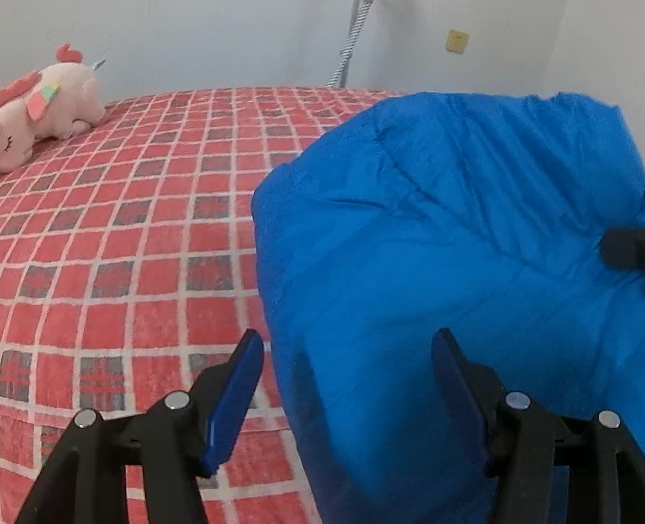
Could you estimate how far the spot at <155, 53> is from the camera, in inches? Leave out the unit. 38.4
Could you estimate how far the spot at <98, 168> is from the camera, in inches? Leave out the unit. 16.0
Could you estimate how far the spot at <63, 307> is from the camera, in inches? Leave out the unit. 9.3
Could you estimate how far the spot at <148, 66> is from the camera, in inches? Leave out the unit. 39.6
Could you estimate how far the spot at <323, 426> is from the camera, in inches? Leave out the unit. 4.1
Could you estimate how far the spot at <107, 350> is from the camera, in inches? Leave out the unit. 8.6
